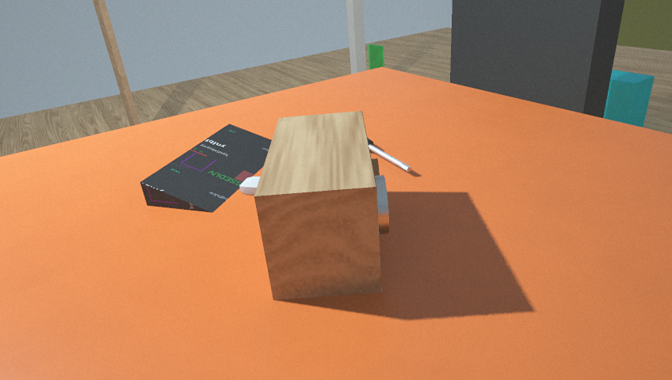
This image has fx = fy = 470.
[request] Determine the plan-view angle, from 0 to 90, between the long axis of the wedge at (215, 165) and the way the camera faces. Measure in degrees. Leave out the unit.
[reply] 21
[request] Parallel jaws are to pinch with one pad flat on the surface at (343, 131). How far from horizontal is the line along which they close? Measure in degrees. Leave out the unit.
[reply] 90
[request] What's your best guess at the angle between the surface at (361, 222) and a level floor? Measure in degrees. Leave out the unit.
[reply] 90
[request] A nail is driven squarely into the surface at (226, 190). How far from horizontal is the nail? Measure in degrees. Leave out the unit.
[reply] 71
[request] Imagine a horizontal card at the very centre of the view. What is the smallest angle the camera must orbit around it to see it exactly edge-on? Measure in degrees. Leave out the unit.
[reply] 27
